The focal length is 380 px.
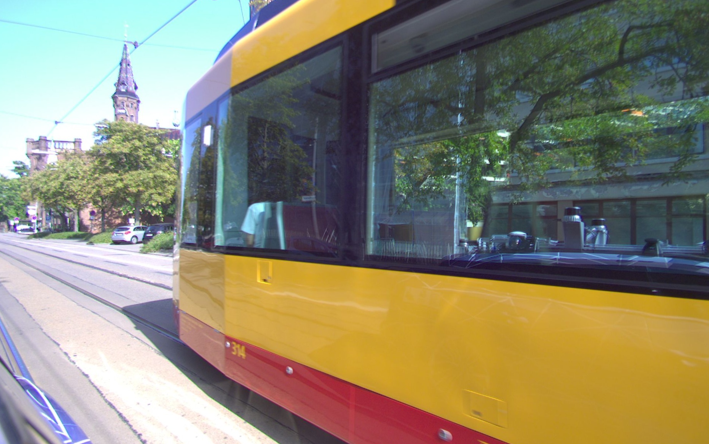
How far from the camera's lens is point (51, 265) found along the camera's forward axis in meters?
14.9

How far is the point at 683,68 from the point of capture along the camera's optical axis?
2850 millimetres

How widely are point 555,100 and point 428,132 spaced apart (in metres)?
1.52

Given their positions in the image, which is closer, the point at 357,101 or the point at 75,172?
the point at 357,101

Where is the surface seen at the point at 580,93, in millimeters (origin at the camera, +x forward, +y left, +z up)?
(3347, -1989, 1096)

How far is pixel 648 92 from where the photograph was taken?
3.15m

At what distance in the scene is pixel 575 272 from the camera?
3405 millimetres

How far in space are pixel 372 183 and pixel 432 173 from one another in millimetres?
2663

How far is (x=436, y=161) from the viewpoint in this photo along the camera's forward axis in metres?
4.43

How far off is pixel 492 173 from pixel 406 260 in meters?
2.46

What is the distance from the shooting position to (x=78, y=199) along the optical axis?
131ft

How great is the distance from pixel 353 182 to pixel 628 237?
2.72 meters

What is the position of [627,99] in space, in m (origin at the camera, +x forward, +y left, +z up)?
(3.30, -2.37, 1.03)

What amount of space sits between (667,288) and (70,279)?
43.4ft

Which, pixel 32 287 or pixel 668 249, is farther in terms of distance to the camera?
pixel 32 287

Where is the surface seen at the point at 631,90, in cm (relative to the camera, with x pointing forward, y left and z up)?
(329, -239, 110)

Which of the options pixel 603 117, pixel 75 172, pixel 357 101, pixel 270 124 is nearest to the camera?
pixel 357 101

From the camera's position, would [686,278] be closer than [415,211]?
Yes

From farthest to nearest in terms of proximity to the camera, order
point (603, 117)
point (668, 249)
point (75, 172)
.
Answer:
point (75, 172)
point (603, 117)
point (668, 249)

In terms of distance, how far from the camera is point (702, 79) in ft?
9.65

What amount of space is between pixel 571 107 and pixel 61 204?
197 ft

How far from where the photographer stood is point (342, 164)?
220 centimetres

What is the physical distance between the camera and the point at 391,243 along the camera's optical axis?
4.03m
